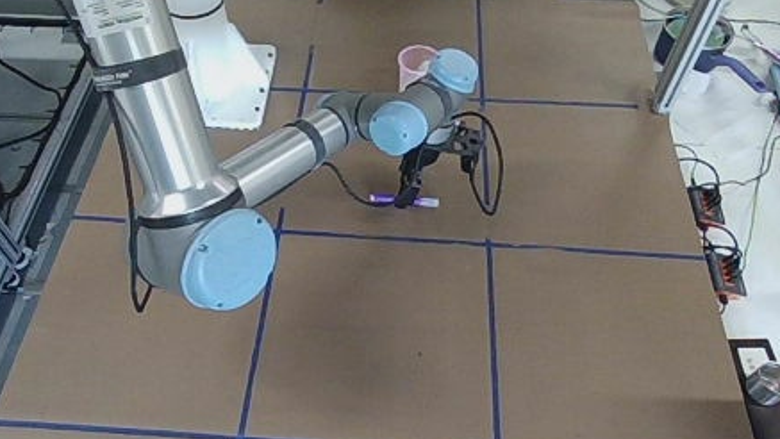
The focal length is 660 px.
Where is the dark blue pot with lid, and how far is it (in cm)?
(713, 56), 163.1 cm
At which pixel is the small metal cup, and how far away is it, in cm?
(770, 384), 108.8 cm
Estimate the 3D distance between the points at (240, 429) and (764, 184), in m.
1.24
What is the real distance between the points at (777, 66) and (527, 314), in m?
1.06
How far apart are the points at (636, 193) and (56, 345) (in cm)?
111.3
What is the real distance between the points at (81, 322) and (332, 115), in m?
0.57
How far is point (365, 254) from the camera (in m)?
1.23
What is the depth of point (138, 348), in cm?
111.5
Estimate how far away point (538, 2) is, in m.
1.69
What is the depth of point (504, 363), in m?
1.10
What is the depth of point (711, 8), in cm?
121.2
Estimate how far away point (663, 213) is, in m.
1.28
